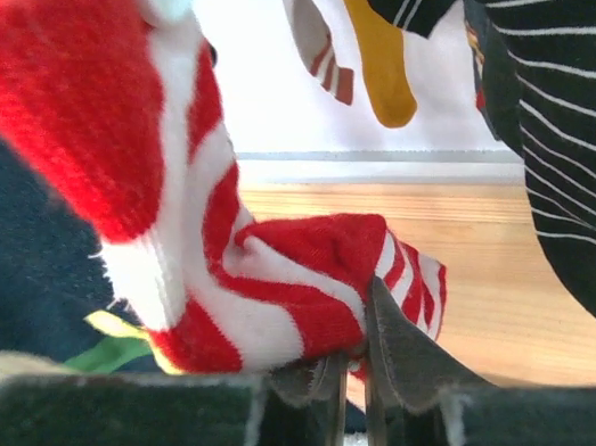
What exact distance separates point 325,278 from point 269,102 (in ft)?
2.049

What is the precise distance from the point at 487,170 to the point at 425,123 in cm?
9.7

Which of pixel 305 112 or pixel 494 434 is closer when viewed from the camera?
pixel 494 434

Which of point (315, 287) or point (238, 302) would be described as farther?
point (315, 287)

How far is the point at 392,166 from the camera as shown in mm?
641

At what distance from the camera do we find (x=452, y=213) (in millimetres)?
533

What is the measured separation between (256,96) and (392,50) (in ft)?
0.933

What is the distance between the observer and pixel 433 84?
0.536 metres

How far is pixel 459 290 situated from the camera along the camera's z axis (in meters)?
0.477

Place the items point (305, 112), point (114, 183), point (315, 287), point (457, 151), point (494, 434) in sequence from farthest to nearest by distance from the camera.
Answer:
point (305, 112)
point (457, 151)
point (315, 287)
point (114, 183)
point (494, 434)

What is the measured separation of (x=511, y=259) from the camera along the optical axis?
469 mm

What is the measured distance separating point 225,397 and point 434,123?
58.7 centimetres

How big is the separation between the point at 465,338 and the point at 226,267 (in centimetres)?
40.1

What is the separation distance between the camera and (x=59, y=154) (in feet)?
0.214

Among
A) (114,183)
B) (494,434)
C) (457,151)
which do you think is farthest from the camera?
(457,151)

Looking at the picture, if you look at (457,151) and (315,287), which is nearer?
(315,287)

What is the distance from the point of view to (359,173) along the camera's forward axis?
66.4 centimetres

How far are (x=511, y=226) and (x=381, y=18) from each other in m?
0.245

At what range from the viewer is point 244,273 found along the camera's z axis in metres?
0.102

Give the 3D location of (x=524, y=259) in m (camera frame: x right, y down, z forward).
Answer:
(0.225, 0.037, 0.461)

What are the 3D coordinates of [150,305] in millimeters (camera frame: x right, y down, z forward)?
(-21, 12, 75)

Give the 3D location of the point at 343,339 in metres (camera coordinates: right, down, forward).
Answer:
(0.009, 0.024, 0.098)

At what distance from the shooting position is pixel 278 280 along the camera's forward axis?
0.107m
